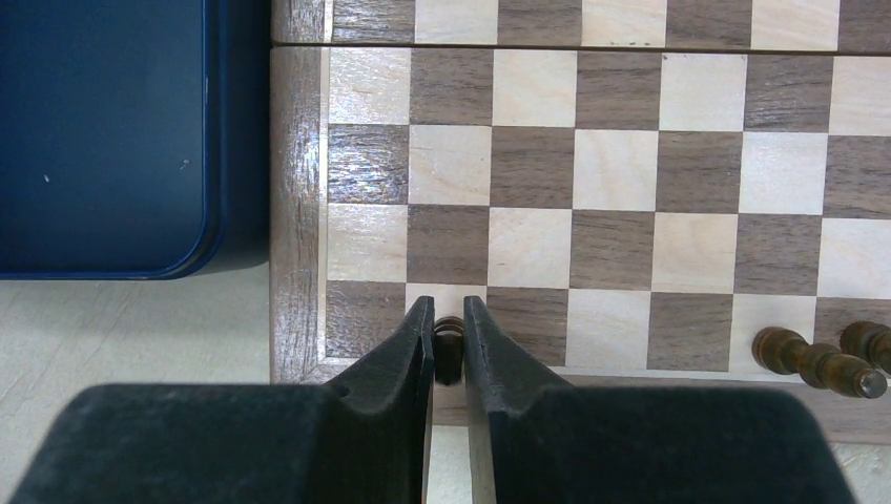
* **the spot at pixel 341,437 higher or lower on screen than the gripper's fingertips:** Lower
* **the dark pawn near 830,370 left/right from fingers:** Right by 4.5 inches
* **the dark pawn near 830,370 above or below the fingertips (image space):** Below
